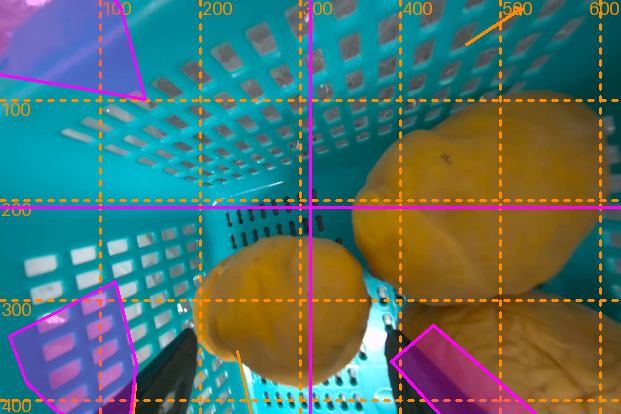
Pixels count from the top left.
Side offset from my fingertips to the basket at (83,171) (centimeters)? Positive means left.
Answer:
8.6
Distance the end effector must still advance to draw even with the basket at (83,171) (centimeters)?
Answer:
2.6
